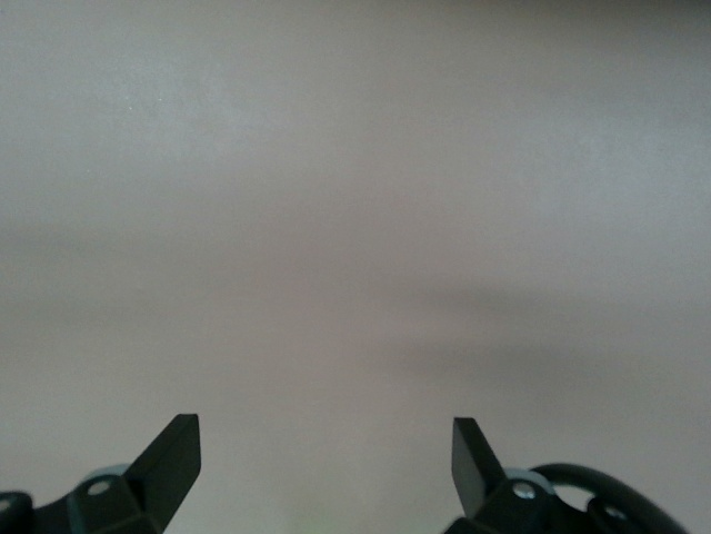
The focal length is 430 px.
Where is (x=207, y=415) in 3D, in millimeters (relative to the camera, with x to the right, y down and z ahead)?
(-216, 209, 611)

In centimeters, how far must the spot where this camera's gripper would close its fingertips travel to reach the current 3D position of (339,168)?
42.9

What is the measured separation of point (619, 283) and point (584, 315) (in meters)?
0.063

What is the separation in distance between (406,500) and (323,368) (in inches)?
9.48

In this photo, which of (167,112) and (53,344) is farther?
(53,344)

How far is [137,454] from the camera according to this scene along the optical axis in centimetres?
62.1

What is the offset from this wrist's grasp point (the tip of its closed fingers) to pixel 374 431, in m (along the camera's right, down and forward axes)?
(0.035, 0.174, 0.455)

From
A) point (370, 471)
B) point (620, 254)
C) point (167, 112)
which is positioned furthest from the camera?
point (370, 471)

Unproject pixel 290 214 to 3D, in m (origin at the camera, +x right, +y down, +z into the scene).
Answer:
(-0.088, -0.071, 0.560)

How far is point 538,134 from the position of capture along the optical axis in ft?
1.787

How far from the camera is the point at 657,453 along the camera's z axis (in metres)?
0.625

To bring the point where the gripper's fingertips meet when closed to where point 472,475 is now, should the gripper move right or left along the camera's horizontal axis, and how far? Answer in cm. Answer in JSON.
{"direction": "right", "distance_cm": 4.3}

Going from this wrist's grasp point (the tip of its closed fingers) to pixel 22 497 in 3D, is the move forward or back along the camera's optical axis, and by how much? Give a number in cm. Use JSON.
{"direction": "back", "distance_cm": 5.4}

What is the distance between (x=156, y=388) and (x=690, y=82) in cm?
81.1

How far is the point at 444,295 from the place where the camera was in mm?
583

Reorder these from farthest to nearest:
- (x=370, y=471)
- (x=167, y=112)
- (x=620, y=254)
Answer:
(x=370, y=471)
(x=620, y=254)
(x=167, y=112)

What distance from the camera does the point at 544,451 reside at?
24.57 inches

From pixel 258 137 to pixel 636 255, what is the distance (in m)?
0.523

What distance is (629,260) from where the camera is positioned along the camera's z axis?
577 millimetres

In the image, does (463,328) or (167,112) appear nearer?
(167,112)

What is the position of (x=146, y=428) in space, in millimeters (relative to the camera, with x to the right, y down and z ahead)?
(-305, 230, 613)

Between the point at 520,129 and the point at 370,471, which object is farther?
the point at 370,471

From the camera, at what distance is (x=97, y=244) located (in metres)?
0.561

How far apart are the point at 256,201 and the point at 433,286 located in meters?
0.260

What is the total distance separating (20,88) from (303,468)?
62.2 centimetres

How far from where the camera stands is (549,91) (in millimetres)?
535

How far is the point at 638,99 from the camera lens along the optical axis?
538 millimetres
